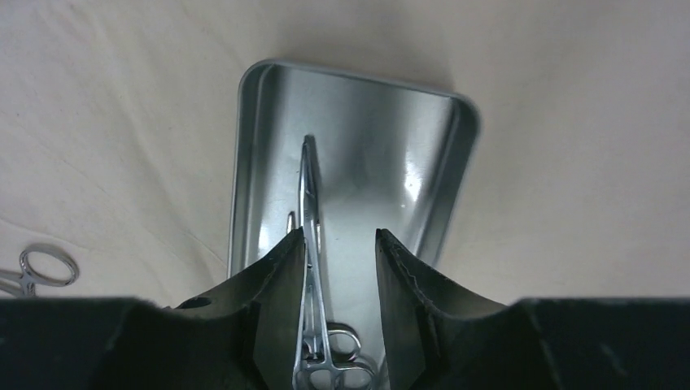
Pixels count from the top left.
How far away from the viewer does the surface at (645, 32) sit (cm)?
14 centimeters
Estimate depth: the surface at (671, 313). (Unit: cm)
3 centimeters
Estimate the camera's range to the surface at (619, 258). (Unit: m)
0.17 meters
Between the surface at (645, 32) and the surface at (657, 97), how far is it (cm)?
3 centimeters
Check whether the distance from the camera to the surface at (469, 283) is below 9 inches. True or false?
true
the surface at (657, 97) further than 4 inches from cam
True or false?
true
